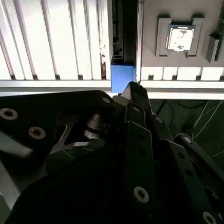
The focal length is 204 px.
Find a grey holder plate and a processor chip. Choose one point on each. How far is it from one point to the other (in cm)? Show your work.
Grey holder plate: pixel (161, 2), depth ≈ 27.4 cm
Processor chip: pixel (180, 38), depth ≈ 28.8 cm
Offset in the image plane ≈ 5.3 cm
Depth offset = 28.8 − 27.4 = 1.4 cm
Total distance = √(offset in the image plane² + depth offset²) = √(5.3² + 1.4²) = 5.5 cm
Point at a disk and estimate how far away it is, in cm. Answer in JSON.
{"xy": [125, 33], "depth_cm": 15.8}
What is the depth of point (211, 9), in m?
0.277
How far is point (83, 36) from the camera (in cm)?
31.2
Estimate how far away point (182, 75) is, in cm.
34.0
